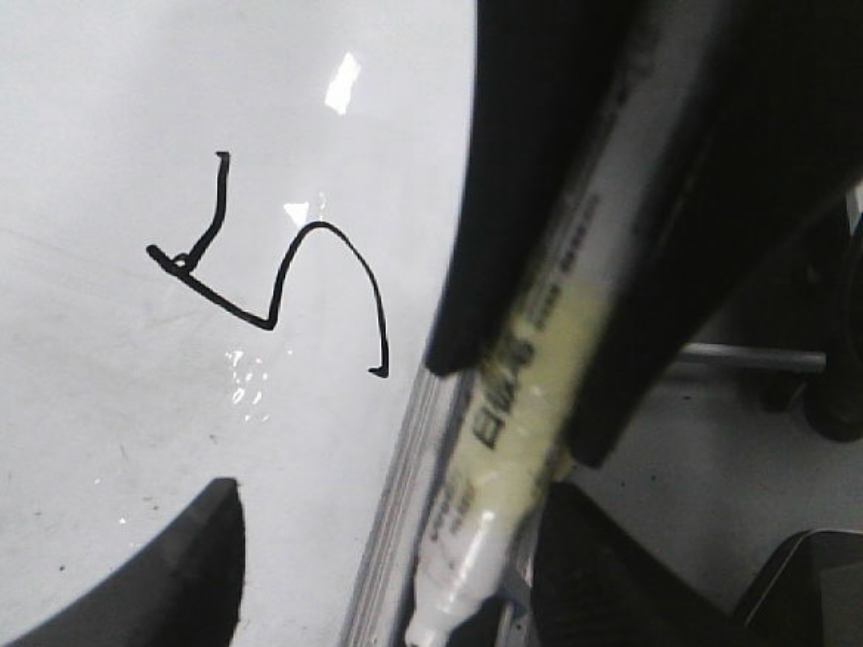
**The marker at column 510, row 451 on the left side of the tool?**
no

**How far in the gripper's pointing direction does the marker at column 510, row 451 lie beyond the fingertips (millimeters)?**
10 millimeters or so.

